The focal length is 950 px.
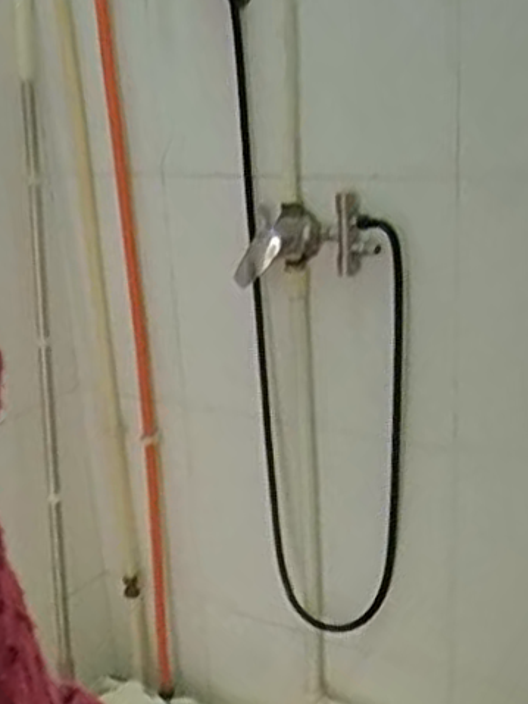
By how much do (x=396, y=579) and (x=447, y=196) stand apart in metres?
0.610

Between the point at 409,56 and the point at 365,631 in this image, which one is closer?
the point at 409,56

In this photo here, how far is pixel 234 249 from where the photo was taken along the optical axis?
4.624 ft

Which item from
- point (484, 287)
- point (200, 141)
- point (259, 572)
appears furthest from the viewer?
point (259, 572)

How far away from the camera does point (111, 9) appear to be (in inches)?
55.52

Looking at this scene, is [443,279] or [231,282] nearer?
[443,279]

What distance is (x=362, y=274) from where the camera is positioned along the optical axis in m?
1.313

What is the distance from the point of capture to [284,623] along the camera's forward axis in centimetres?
158.6

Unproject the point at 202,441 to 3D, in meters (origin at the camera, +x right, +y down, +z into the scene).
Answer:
(-0.101, 0.147, 1.540)

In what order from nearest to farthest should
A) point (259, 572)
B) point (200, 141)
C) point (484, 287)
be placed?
point (484, 287)
point (200, 141)
point (259, 572)

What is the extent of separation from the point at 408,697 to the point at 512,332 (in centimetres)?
63.4

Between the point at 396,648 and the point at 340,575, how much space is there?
0.550ft

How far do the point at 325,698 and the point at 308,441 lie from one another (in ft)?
1.502

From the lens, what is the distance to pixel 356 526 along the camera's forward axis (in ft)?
4.764

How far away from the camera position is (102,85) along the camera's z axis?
1469mm

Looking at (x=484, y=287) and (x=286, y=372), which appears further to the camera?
(x=286, y=372)

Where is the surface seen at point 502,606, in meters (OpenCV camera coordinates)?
(0.362, 0.386, 1.426)

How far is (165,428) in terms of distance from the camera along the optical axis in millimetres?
1585

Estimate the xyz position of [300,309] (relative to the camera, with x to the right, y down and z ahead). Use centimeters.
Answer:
(5.4, -6.2, 139.2)

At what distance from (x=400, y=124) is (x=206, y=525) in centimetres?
72.7

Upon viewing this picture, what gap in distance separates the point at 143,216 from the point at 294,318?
297 millimetres

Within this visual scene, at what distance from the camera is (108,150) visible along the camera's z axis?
1.492 m

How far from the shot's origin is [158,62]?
1.400 meters
